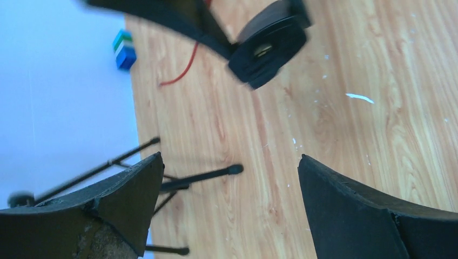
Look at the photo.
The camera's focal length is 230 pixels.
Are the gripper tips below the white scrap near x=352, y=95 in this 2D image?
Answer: yes
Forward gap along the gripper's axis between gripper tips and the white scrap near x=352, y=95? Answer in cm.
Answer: 14.2
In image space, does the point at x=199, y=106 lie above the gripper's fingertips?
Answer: yes
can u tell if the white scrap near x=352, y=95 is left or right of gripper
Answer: right
